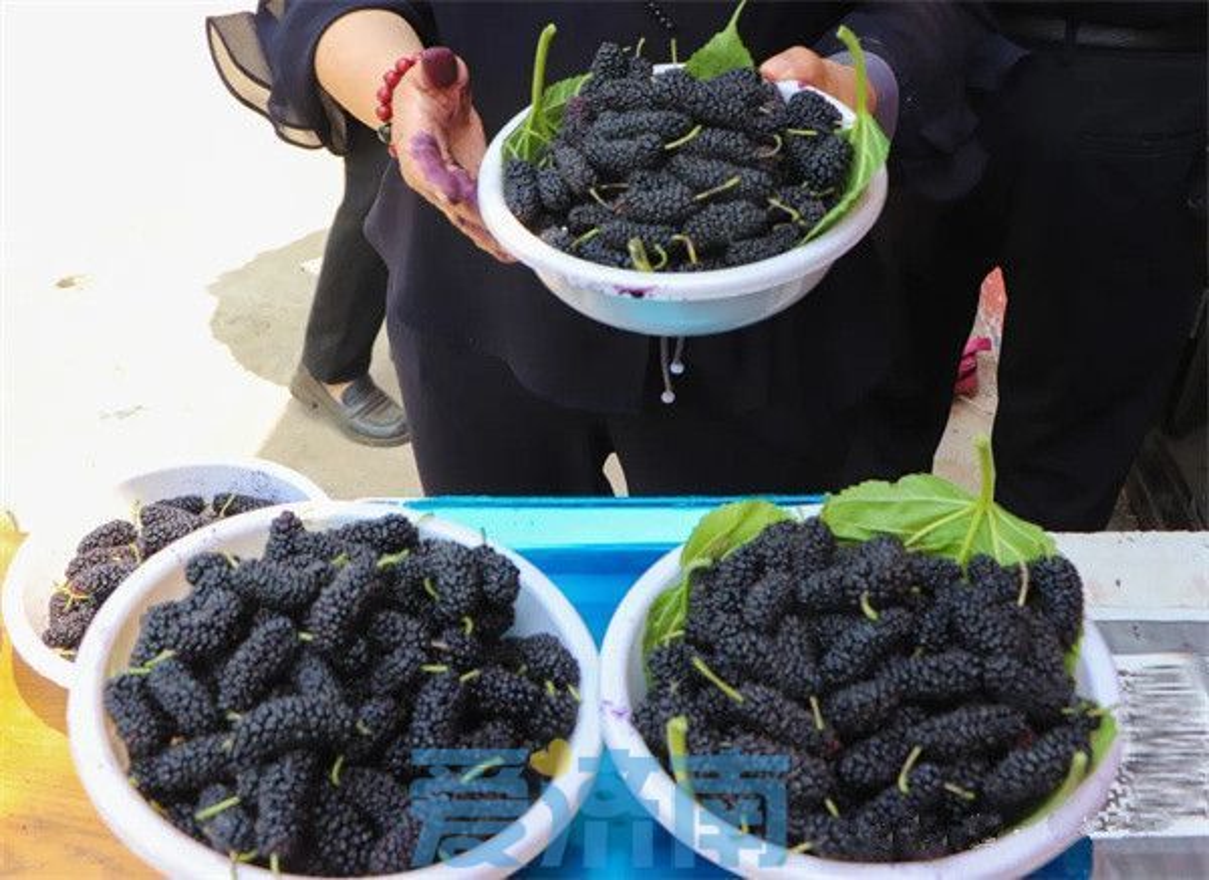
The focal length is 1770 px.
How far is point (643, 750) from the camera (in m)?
0.93
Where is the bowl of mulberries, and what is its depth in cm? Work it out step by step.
Position in the image: (682, 190)
Edge pixels: (480, 190), (883, 194)
Apparent size = √((883 − 480)² + (194 − 190)²) = 403 px
Actual size ≈ 24.8 cm
Depth = focal length × actual size ÷ apparent size = 1770 × 24.8 ÷ 403 = 108.9 cm
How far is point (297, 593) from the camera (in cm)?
95.4
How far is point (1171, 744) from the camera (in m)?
1.10
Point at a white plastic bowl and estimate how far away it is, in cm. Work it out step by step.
Position in the image: (676, 286)
Edge pixels: (506, 250), (853, 246)
Apparent size = √((853 − 506)² + (250 − 246)²) = 347 px
Actual size ≈ 20.6 cm
Depth = focal length × actual size ÷ apparent size = 1770 × 20.6 ÷ 347 = 105.1 cm
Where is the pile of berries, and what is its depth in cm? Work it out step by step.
Position in the image: (877, 689)
Edge pixels: (651, 653), (1099, 721)
Apparent size = √((1099 − 651)² + (721 − 653)²) = 453 px
Actual size ≈ 23.8 cm
Depth = focal length × actual size ÷ apparent size = 1770 × 23.8 ÷ 453 = 93.0 cm
